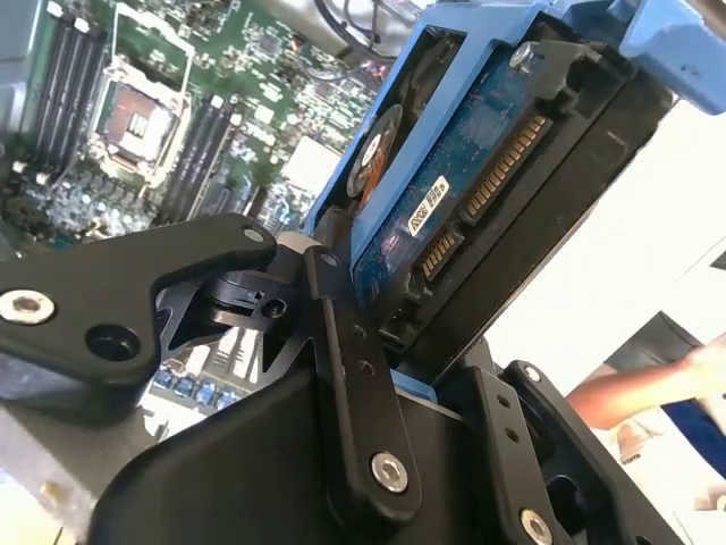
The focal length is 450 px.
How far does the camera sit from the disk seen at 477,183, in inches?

Its depth is about 3.7 in.

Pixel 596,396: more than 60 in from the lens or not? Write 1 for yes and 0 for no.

0

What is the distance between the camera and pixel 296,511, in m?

Maybe 0.060 m.

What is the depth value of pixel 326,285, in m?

Roughly 0.100 m from the viewpoint.

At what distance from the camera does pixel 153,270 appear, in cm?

The camera is 7.9 cm from pixel 153,270.

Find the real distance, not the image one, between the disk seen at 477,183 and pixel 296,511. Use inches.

Approximately 2.7 in.

